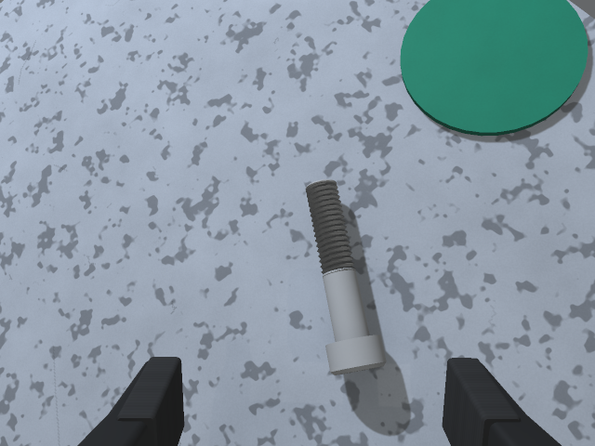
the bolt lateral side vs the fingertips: right
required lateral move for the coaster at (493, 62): right
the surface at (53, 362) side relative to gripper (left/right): left
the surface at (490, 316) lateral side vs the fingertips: right
